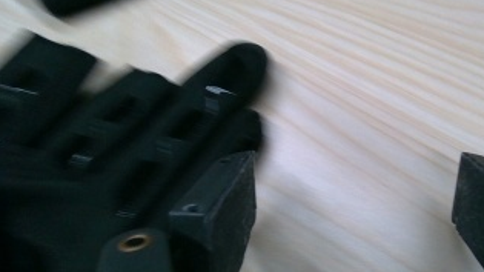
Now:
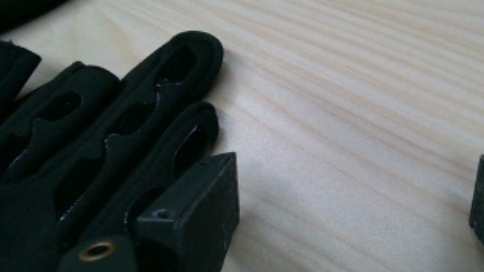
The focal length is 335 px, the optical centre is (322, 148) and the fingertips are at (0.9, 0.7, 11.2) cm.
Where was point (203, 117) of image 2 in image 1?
[249, 124]
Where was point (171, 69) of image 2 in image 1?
[221, 78]
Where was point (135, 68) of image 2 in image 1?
[193, 76]
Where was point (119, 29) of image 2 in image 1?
[168, 36]
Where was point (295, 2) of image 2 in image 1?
[336, 16]
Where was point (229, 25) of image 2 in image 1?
[273, 36]
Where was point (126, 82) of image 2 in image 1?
[181, 88]
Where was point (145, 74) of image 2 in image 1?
[197, 81]
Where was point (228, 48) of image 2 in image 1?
[272, 58]
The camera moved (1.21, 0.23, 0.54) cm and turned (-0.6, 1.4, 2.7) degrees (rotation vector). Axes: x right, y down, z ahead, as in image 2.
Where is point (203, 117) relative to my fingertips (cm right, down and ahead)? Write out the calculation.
Match in image 1: (249, 124)
Lens distortion: small
With the camera's turn undone = (249, 124) rotated by (0.6, -1.4, -2.7) degrees = (239, 124)
Shift in x = 239 - 203 = 36 px
Pixels from centre = 239 - 322 = -83 px
Depth = (focal length · move right - pixels from centre · move ahead) / shift = (335 · 1.21 - (-83) · 0.54) / 36 = (405.35 - (-44.82)) / 36 = 450.17 / 36 = 12.5 cm
Right of the camera = (x - centre x) · depth / focal length = (203 - 322) · 12.5 / 335 = -4.4 cm
Down from the camera = (y - centre y) · depth / focal length = (117 - 148) · 12.5 / 335 = -1.2 cm
Offset = (right, down, depth) - fingertips = (-4.4, -1.2, 12.5) - (0.9, 0.7, 11.2) = (-5.3, -1.9, 1.3) cm
Is that point where the fingertips would close? no
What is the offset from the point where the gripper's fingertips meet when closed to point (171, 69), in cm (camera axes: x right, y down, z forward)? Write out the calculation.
Match in image 1: (221, 78)
Lens distortion: small
With the camera's turn undone = (221, 78) rotated by (0.6, -1.4, -2.7) degrees = (208, 79)
Shift in x = 208 - 171 = 37 px
Pixels from centre = 208 - 322 = -114 px
Depth = (focal length · move right - pixels from centre · move ahead) / shift = (335 · 1.21 - (-114) · 0.54) / 37 = (405.35 - (-61.56)) / 37 = 466.91 / 37 = 12.6 cm
Right of the camera = (x - centre x) · depth / focal length = (171 - 322) · 12.6 / 335 = -5.7 cm
Down from the camera = (y - centre y) · depth / focal length = (69 - 148) · 12.6 / 335 = -3.0 cm
Offset = (right, down, depth) - fingertips = (-5.7, -3.0, 12.6) - (0.9, 0.7, 11.2) = (-6.6, -3.7, 1.4) cm
Is that point where the fingertips would close? no
